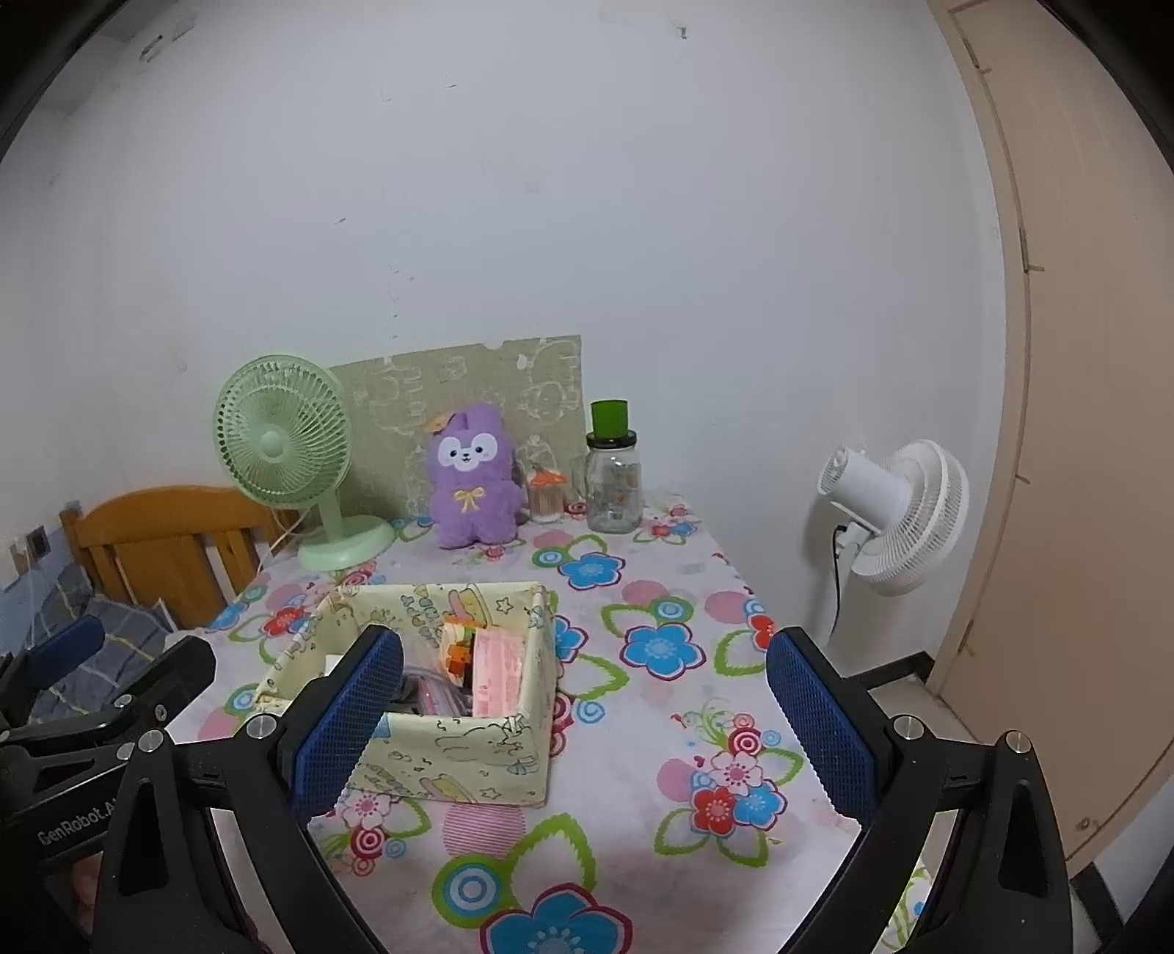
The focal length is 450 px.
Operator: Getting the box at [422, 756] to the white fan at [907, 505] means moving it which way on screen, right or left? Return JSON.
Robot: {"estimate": "right"}
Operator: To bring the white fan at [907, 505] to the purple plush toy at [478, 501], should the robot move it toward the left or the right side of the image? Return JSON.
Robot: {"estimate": "left"}
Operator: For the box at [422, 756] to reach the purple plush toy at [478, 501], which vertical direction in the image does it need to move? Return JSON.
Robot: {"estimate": "up"}
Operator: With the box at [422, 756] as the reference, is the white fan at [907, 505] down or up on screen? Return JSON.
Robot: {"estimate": "up"}
